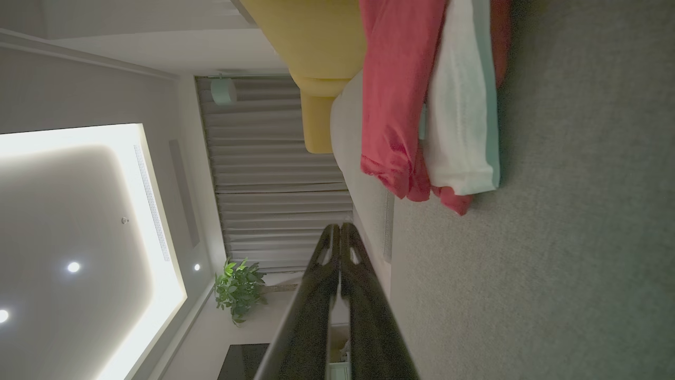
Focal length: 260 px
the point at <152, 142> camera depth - 287.8 centimeters
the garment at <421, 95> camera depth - 18.1 centimeters
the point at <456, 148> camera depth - 17.9 centimeters
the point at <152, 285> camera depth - 275.9 centimeters
